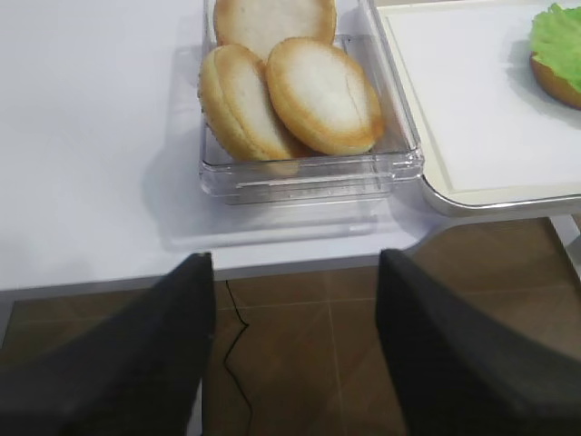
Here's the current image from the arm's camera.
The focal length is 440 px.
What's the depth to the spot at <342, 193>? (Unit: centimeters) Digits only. 31.6
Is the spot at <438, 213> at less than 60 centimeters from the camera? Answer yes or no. yes
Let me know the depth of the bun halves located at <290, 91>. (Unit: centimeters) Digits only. 28.8
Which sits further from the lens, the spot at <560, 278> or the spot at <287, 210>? spot at <560, 278>
